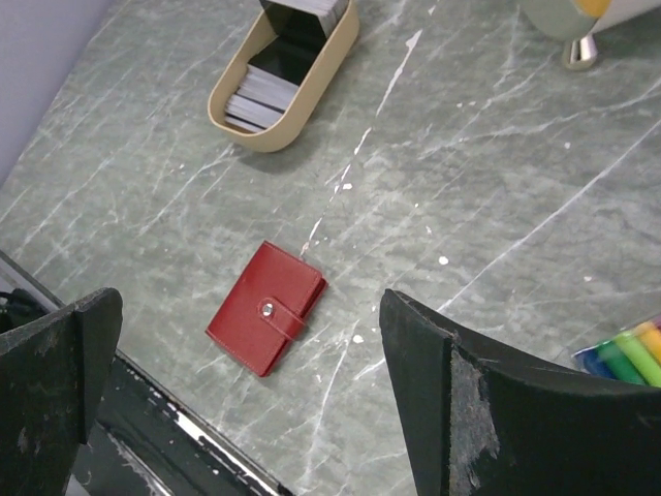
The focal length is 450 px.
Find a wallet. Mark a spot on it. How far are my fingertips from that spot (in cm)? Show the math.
Where the fingertips would meet: at (248, 302), depth ~ 14.9 cm
Wallet: at (256, 324), depth ~ 40.2 cm
Ahead = object depth - fingertip depth = 40.2 - 14.9 = 25.3 cm
Right of the fingertips ~ -0.3 cm
Down from the fingertips ~ 5.2 cm
Total distance = sqrt(ahead**2 + right**2 + down**2) = sqrt(25.3**2 + (-0.3)**2 + 5.2**2) = 25.8 cm
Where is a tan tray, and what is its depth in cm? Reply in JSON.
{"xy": [272, 140], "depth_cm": 44.4}
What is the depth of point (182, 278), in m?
0.474
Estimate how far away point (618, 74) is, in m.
0.351
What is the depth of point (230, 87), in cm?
49.3
